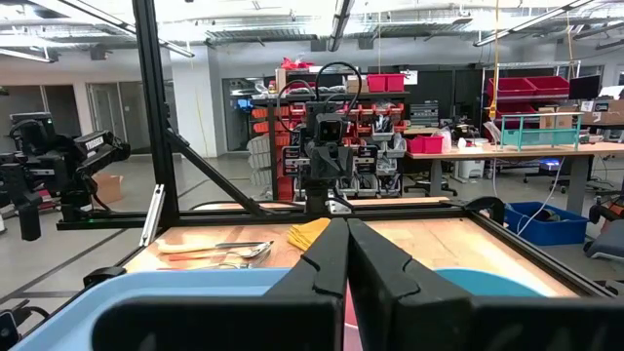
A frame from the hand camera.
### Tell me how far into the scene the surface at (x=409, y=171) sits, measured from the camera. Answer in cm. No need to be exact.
267 cm

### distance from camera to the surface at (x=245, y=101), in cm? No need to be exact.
487 cm

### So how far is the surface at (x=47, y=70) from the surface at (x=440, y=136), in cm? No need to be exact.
564 cm

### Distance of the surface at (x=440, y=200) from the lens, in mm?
816 mm

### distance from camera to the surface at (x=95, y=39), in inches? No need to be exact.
181 in

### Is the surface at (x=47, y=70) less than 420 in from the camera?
Yes

